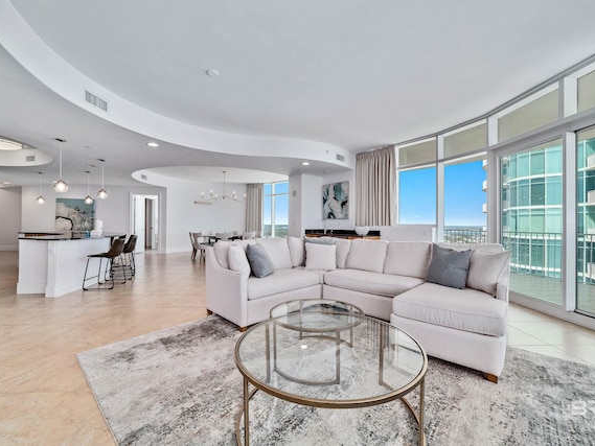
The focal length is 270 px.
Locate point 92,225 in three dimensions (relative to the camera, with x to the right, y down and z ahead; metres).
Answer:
(-6.87, 0.07, 9.45)

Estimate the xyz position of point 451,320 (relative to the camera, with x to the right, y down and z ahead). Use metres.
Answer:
(1.18, 0.75, 2.06)

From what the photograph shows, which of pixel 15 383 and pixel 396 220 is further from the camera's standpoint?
pixel 396 220

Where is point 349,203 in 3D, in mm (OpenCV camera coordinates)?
(1302, -489, 6713)

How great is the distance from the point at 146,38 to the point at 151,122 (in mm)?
1826

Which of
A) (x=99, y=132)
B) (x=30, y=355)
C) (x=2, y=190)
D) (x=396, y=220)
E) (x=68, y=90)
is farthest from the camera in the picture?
(x=2, y=190)

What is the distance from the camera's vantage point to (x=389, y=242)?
3.59 meters

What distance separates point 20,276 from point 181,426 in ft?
14.9

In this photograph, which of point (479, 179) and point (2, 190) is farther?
point (2, 190)

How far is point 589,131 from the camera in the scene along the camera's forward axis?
9.81ft

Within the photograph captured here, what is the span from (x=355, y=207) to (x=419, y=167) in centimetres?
171

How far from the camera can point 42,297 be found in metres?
4.14

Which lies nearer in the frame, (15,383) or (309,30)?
(15,383)

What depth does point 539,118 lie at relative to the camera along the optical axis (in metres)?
3.49

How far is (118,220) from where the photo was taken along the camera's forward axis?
31.3 ft

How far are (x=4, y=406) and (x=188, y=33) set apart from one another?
118 inches

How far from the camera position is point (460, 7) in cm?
215

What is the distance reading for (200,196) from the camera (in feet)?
33.8

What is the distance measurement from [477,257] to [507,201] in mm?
2158

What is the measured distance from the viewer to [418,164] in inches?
221

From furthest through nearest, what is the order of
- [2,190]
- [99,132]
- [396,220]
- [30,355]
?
[2,190] > [396,220] > [99,132] > [30,355]

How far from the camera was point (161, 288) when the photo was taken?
4595mm

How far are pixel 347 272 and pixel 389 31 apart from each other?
2585mm
